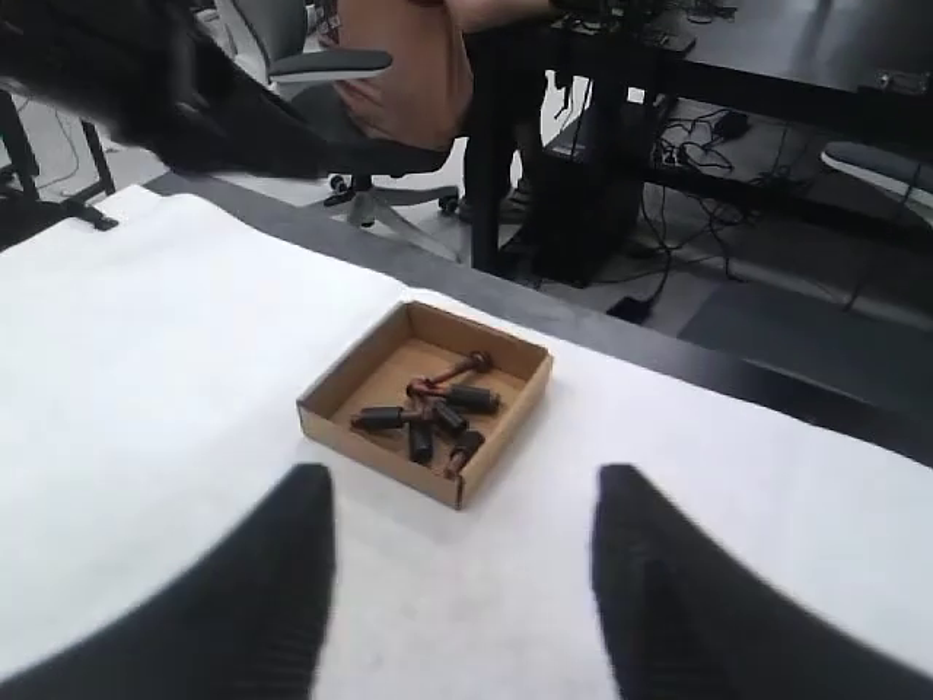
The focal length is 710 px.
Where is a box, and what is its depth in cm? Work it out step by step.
Location: (352, 379)
Edge pixels: (347, 352), (514, 436)
Size in the image = √((514 - 347)² + (436 - 352)²) = 187 px
Actual size ≈ 15.7 cm
Depth = focal length · actual size / size in the image = 710 · 15.7 / 187 = 59.6 cm
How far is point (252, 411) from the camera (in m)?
0.598
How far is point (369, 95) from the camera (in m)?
1.559
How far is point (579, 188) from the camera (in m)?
1.752
